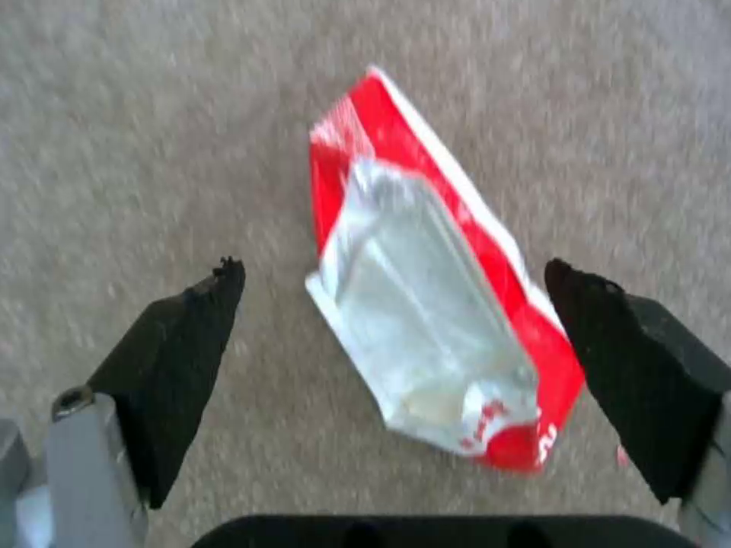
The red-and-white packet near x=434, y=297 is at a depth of 14cm.
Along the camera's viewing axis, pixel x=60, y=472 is 6cm out.
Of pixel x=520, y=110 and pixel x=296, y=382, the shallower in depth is pixel x=296, y=382.
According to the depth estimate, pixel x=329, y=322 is 17cm from the camera.
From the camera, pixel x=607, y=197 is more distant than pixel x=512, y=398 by 8cm.
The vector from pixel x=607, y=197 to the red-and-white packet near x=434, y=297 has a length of 15cm.
